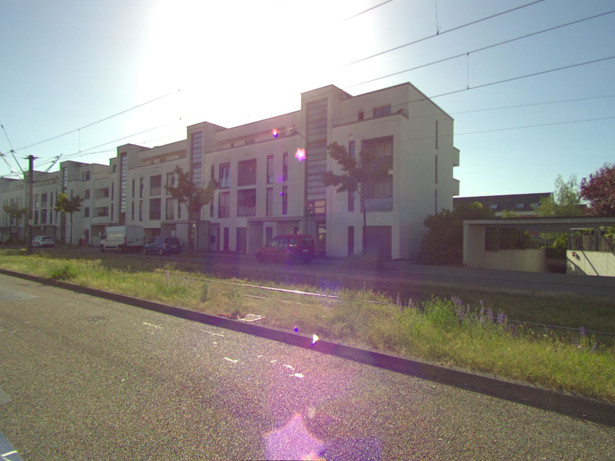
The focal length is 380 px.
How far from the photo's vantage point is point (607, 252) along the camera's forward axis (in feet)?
78.9

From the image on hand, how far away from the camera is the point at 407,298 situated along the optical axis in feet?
32.3

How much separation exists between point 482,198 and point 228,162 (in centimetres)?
5353

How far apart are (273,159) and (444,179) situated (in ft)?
49.3

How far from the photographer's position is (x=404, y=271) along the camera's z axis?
19.2 meters

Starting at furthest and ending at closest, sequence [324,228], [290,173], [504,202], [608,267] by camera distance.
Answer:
[504,202] → [290,173] → [324,228] → [608,267]

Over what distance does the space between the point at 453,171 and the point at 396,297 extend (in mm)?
29659

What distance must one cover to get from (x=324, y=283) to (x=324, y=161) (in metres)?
19.2

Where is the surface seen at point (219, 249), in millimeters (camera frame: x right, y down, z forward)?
(-9359, 1922, 40214)

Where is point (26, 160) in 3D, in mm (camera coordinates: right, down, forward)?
(-21013, -5081, 27371)

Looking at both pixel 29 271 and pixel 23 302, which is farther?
pixel 29 271

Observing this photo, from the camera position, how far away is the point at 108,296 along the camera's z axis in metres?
8.45

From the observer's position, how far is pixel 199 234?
115 feet

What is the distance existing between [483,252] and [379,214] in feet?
23.4

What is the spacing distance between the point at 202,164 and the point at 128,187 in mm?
15398

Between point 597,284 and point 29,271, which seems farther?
point 597,284

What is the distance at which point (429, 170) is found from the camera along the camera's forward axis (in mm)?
31238

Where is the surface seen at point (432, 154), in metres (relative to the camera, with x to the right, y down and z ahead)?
(10.14, -6.03, 31.87)

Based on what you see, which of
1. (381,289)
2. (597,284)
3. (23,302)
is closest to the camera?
(23,302)

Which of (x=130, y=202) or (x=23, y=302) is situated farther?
(x=130, y=202)

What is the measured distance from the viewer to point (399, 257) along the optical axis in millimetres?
26493

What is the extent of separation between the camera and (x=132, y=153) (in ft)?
160

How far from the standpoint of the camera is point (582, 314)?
7940mm
